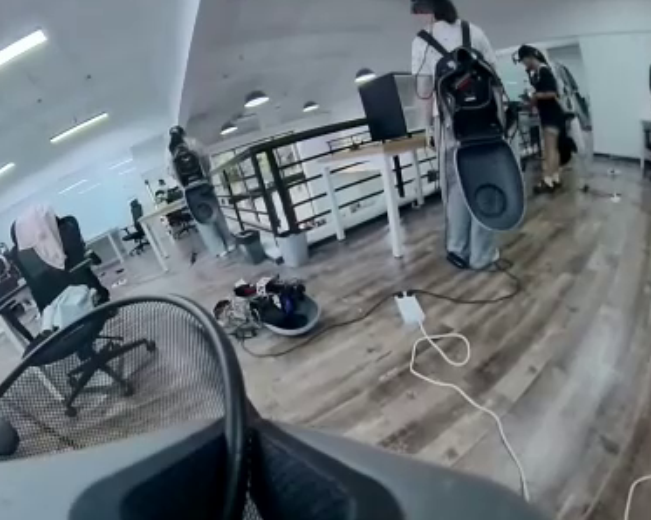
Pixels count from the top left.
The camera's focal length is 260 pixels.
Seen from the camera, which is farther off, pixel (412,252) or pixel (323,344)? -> Pixel (412,252).
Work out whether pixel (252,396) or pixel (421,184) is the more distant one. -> Pixel (421,184).
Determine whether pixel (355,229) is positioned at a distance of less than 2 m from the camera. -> No.
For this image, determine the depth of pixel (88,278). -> ~1.1 m.
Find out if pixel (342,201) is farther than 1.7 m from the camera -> Yes.
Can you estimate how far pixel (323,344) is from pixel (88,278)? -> ~1.4 m.
